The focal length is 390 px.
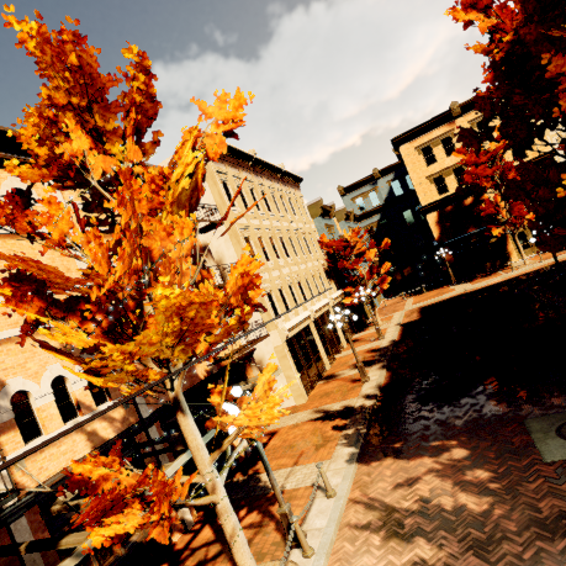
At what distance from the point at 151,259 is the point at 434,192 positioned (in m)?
36.9

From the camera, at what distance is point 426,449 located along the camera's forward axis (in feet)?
34.8

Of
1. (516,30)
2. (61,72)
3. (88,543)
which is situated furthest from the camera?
(516,30)

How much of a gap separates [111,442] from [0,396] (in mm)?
2825

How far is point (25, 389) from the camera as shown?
8.52 m

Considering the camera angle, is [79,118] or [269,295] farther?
[269,295]

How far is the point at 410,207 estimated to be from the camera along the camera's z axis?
4978 cm

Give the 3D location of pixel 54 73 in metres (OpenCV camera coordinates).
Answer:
(-3.62, -3.31, 6.31)

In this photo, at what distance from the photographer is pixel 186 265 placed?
7142 millimetres

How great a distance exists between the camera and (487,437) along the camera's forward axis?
396 inches

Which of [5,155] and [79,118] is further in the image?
[5,155]

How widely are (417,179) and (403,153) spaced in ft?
9.22

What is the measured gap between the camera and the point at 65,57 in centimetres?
624

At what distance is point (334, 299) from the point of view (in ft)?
96.0

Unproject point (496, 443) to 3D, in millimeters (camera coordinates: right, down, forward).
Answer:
(5219, 3940, 9640)

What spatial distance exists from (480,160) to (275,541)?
31.7 metres

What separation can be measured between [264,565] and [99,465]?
4.35 meters

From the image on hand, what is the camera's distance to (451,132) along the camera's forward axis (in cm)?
3709

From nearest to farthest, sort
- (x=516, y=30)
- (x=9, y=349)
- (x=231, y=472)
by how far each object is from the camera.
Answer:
1. (x=9, y=349)
2. (x=516, y=30)
3. (x=231, y=472)

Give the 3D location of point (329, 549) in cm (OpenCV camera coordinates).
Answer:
(97, 552, 798)

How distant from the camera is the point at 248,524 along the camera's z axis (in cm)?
998

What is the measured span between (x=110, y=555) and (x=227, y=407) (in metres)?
4.75

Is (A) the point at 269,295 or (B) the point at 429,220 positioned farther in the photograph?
(B) the point at 429,220
